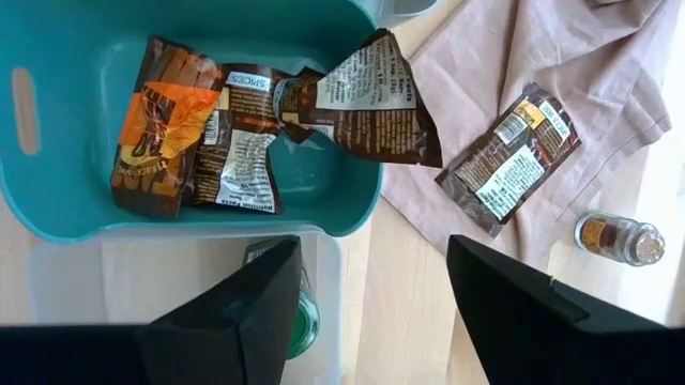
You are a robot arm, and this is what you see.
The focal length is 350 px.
(1) right or left: where does the jar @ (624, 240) have to go to get to the packet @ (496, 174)?
a) left
b) right
Solution: a
(2) vertically in the picture, does the packet go down or up to reach the beige-pink cloth @ (585, 47)?
a) down
b) up
Solution: b
(3) Left or right: which lateral move takes the gripper toward the beige-pink cloth @ (585, 47)?
a) right
b) left
Solution: a
(4) Is a 30 cm forward movement of the gripper going to undershoot the packet with the fingertips?
a) Yes
b) No
Solution: b
